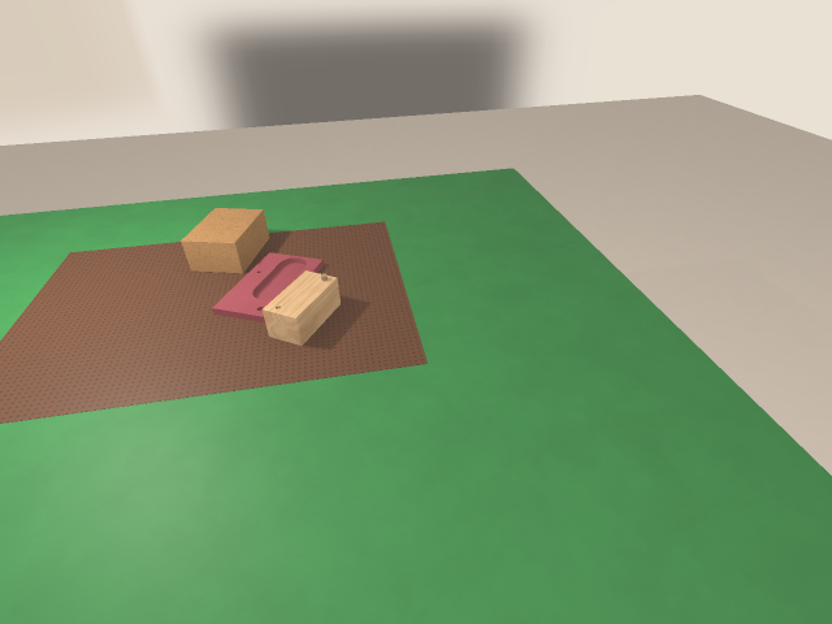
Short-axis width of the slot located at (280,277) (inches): 2 inches
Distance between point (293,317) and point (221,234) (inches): 11 inches
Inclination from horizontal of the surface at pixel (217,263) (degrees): 90°
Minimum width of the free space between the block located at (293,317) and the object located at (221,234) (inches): 6 inches
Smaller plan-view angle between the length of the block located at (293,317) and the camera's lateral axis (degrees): 67°
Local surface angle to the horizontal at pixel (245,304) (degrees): 0°
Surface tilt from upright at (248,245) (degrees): 0°
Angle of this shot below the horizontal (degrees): 37°
